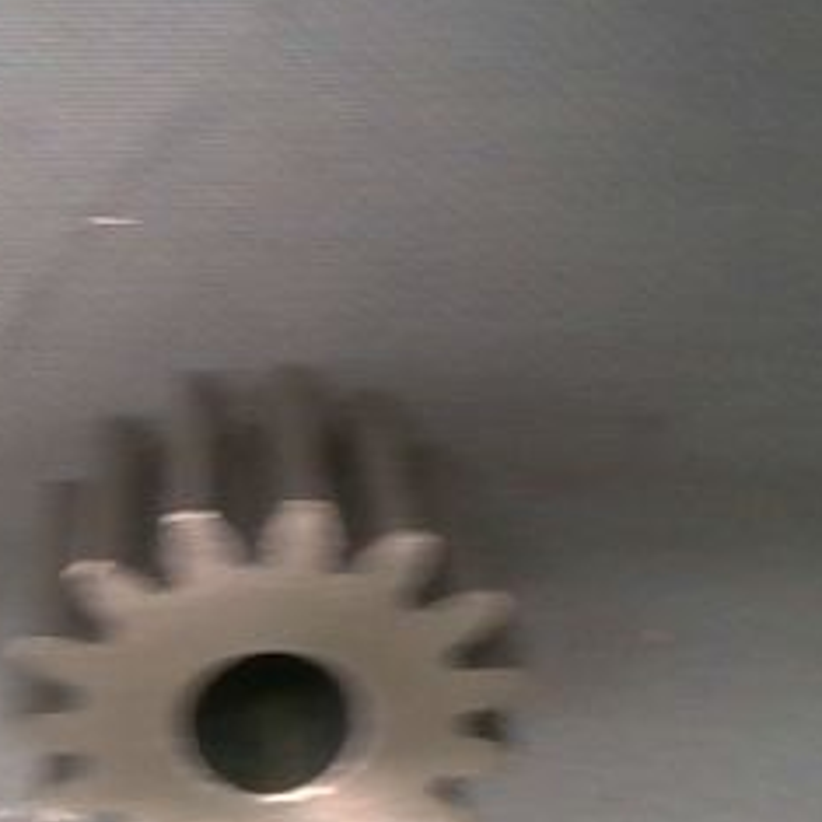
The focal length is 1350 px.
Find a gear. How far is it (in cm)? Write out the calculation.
Position in the image: (274, 704)
Edge pixels: (24, 667), (514, 611)
Apparent span = √((514 - 24)² + (667 - 611)²) = 493 px
Physical span ≈ 3.9 cm
Depth = focal length × physical span / apparent span = 1350 × 3.9 / 493 = 10.7 cm
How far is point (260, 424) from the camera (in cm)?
12.2
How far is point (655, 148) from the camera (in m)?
0.12
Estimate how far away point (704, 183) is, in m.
0.12
